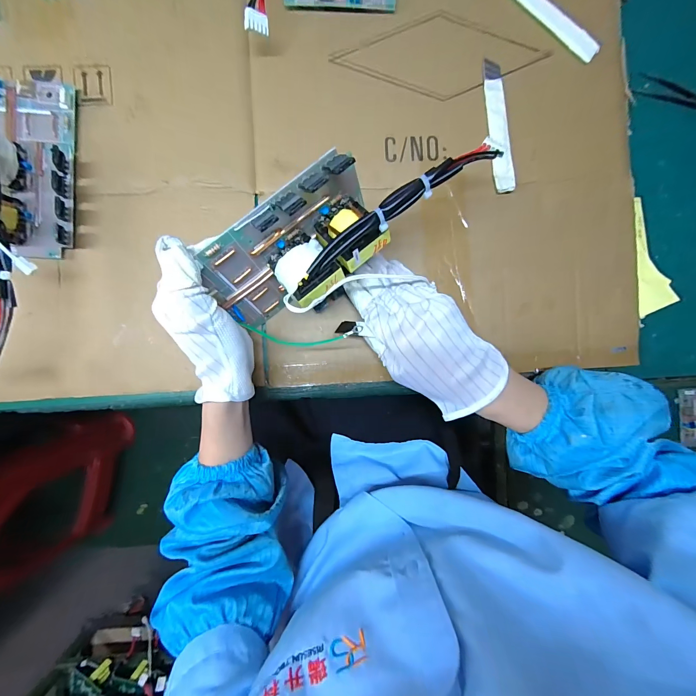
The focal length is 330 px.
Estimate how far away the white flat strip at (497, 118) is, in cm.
34.0
